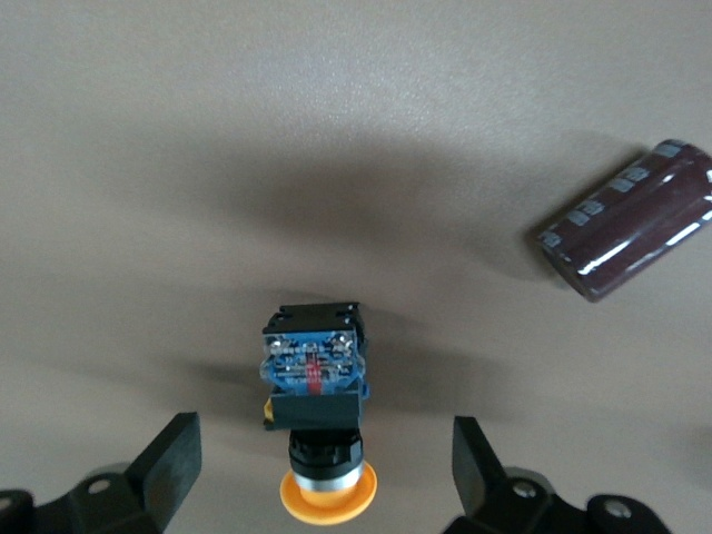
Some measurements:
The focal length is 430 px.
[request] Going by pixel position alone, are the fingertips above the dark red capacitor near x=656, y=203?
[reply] no
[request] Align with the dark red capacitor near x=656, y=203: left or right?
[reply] right
